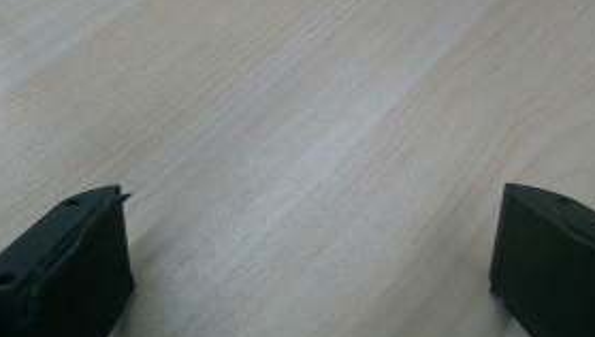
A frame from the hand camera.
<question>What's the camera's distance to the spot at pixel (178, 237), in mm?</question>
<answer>about 106 millimetres</answer>
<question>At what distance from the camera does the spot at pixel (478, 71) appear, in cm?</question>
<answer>about 13.4 centimetres</answer>
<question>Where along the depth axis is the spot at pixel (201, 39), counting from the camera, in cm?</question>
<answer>about 13.5 centimetres</answer>
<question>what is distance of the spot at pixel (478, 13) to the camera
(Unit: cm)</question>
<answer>about 14.6 centimetres</answer>
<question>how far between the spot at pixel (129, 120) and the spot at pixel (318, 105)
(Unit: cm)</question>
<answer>about 5.1 centimetres</answer>
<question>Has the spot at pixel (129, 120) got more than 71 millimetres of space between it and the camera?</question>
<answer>yep</answer>
